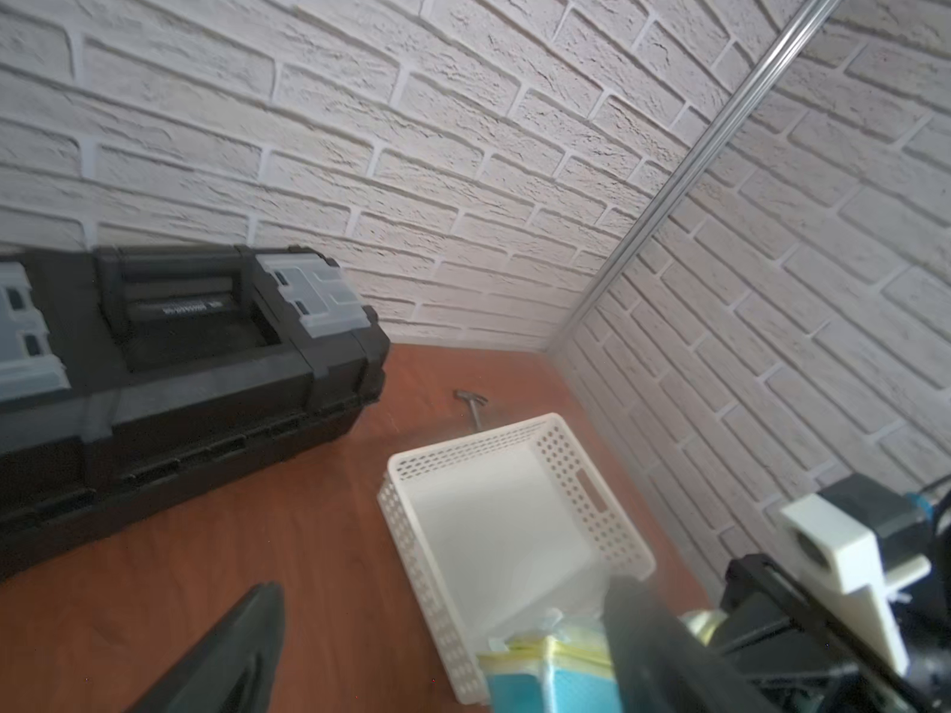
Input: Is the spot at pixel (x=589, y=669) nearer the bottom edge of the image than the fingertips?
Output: Yes.
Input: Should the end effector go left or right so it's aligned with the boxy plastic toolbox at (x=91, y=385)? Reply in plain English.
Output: For the boxy plastic toolbox at (x=91, y=385), it's left.
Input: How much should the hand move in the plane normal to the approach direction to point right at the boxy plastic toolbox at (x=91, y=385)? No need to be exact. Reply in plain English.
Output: Go 265mm left and 59mm down.
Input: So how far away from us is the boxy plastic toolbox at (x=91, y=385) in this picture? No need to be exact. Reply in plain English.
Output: 300mm.
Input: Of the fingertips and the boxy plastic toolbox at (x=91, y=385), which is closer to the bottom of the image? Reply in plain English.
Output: The fingertips are closer to the bottom edge than the boxy plastic toolbox at (x=91, y=385).
